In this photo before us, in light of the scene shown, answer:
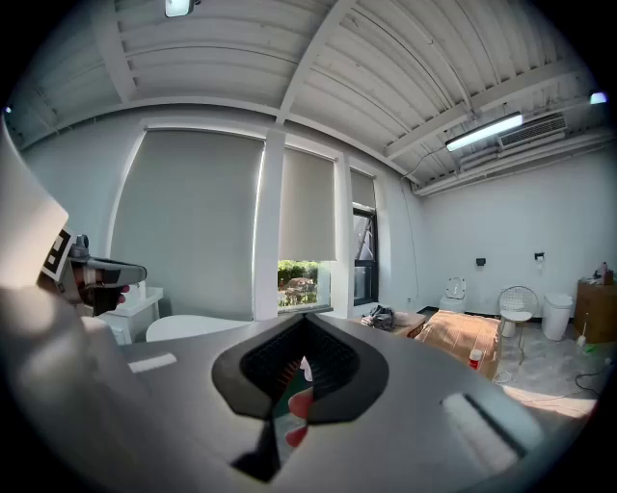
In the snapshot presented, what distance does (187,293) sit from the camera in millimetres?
1082

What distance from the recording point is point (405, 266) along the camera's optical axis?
2.210 metres

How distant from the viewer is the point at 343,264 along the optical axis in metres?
1.709

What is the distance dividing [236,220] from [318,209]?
955 millimetres

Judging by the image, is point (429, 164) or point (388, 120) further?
point (429, 164)

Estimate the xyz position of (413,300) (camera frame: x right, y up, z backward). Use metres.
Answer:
(2.007, -1.099, -2.299)

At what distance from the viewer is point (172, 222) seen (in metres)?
1.068

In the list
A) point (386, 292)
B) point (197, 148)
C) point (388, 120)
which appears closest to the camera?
point (197, 148)

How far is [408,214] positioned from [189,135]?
139.31 inches

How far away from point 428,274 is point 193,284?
399.0cm

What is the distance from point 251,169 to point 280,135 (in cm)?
54.3

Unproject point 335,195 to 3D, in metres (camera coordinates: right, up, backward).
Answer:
(0.387, 0.636, -1.891)

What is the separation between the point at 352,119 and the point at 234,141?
4.867 feet

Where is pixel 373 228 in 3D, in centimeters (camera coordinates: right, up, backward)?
(110.1, 23.9, -228.8)

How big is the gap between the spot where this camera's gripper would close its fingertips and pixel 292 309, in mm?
1789

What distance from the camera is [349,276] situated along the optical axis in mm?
1634

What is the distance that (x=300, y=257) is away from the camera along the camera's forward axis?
5.264 ft

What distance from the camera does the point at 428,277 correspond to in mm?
2588

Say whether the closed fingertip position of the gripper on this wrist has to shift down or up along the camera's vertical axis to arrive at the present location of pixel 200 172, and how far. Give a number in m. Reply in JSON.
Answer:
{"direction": "up", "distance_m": 0.771}

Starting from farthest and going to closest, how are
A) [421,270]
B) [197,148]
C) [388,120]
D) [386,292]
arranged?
[421,270], [386,292], [388,120], [197,148]

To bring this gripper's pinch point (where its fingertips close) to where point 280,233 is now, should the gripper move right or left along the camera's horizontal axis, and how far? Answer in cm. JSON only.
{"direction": "left", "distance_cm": 28.1}

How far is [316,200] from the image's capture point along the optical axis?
5.791 ft

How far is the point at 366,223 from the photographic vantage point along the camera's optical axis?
239.2 centimetres

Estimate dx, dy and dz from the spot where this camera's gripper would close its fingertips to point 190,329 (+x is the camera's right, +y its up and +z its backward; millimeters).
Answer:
(-874, -603, -719)

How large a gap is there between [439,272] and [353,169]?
2.705 metres

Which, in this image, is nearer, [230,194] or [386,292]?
[230,194]
